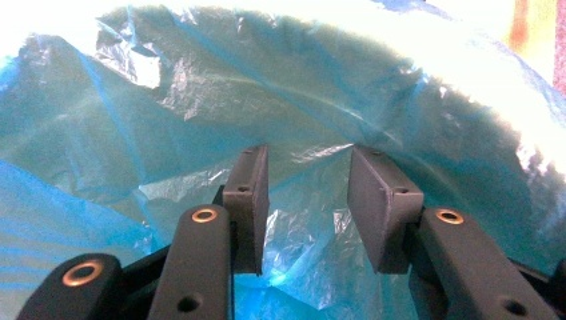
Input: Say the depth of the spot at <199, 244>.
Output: ~6.1 cm
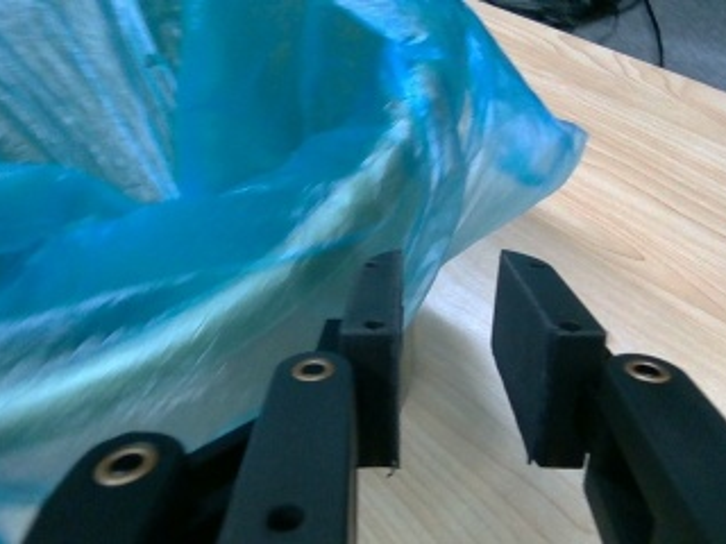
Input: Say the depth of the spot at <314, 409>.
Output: ~6.2 cm
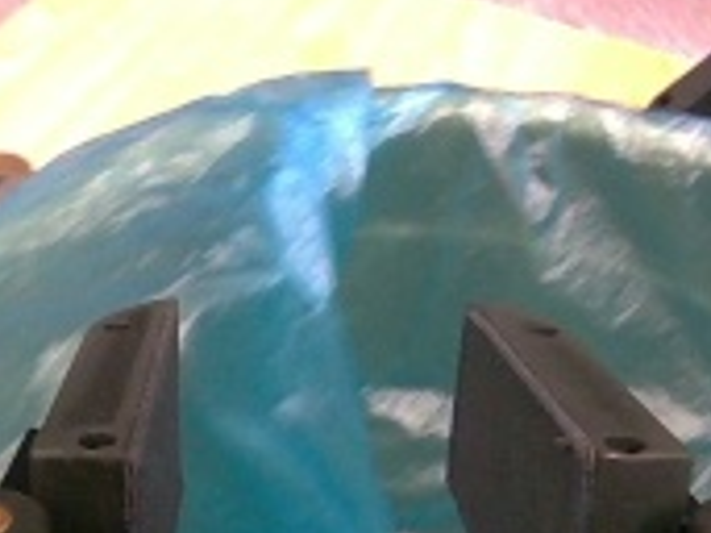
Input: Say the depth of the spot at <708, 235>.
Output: ~18.0 cm
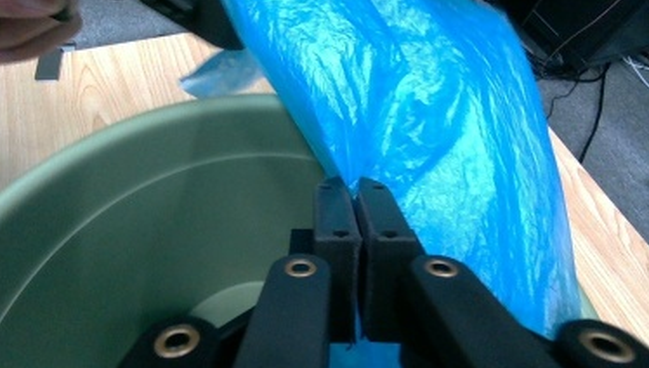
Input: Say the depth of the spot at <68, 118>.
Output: ~35.8 cm
